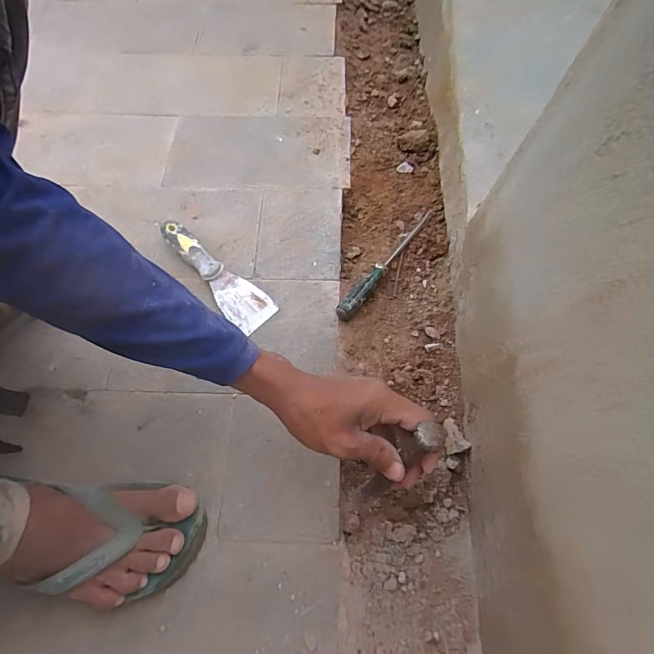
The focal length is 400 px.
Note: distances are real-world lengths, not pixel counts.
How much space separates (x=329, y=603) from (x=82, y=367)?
1.232 feet

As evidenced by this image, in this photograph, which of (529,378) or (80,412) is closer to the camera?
(529,378)

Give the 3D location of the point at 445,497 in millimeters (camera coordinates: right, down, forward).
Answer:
(129, 186, 432)

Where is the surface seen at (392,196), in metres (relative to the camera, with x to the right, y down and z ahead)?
(0.096, -0.192, 0.584)

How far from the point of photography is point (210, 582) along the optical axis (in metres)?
0.38

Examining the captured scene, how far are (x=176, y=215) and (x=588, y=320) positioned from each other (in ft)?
1.69

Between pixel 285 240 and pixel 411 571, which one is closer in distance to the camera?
pixel 411 571

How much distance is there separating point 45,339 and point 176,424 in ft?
0.65

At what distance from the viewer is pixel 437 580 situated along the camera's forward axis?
15.85 inches

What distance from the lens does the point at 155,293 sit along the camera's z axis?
278mm

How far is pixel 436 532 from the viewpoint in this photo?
1.383 ft

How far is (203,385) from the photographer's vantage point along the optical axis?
1.513ft

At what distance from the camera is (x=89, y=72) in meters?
0.67

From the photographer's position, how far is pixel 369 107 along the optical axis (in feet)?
2.20

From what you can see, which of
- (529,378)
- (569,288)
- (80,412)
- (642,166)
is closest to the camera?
(642,166)

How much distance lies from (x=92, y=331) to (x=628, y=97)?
0.36 m

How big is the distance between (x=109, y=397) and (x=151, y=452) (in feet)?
0.28

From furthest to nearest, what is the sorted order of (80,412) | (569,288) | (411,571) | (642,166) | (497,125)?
(497,125) > (80,412) > (411,571) > (569,288) > (642,166)

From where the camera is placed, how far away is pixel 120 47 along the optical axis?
2.265 ft

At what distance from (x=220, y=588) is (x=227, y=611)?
2.0cm

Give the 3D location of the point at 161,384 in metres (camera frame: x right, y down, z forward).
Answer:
(-0.194, 0.068, 0.462)

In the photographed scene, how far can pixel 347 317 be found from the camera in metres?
0.49

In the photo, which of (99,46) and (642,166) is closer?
(642,166)
